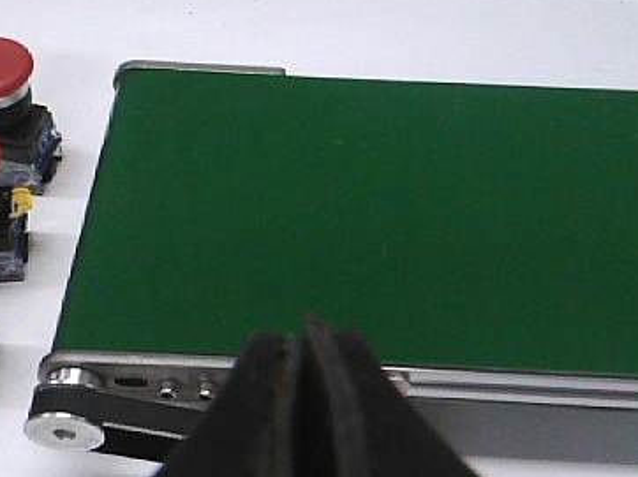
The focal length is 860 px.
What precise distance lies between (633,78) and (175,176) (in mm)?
296

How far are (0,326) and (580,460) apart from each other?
0.845 feet

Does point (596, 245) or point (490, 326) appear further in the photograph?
point (596, 245)

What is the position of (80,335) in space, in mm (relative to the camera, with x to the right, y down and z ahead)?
(-86, 35, 313)

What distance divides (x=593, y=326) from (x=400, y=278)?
72mm

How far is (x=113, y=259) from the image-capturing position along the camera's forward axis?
0.334 metres

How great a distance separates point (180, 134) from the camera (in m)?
0.375

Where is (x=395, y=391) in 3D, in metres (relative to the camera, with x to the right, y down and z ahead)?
(0.008, 0.017, 0.096)

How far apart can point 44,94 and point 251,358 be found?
1.357ft

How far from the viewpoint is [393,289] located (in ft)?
1.088

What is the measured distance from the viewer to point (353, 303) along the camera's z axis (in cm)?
32.7

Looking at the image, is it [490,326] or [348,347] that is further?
[490,326]

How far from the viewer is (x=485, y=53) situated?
20.43 inches

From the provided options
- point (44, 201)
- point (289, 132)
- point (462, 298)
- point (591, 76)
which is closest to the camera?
point (462, 298)

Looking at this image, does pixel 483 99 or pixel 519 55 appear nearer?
pixel 483 99

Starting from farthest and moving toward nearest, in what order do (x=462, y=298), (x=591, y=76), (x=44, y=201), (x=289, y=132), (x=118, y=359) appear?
(x=591, y=76)
(x=44, y=201)
(x=289, y=132)
(x=462, y=298)
(x=118, y=359)

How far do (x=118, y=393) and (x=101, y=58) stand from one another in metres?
0.253

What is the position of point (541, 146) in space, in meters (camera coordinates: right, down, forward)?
(0.098, -0.040, 0.381)

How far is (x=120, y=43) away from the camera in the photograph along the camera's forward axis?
20.00 inches

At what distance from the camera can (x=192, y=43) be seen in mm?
511

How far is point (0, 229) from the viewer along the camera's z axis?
1.240ft

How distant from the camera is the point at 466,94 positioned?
1.307 ft

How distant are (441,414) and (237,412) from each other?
0.971 ft
